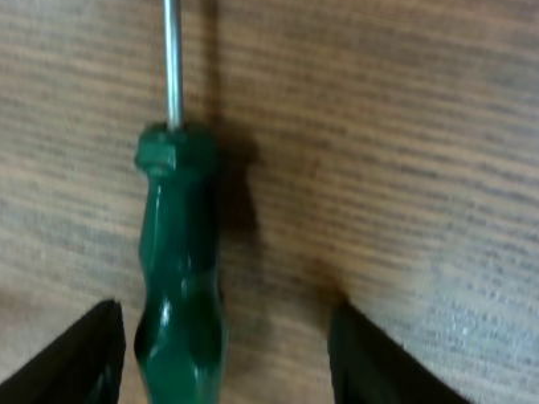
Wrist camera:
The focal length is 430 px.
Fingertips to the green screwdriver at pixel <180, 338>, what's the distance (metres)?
approximately 0.014 metres
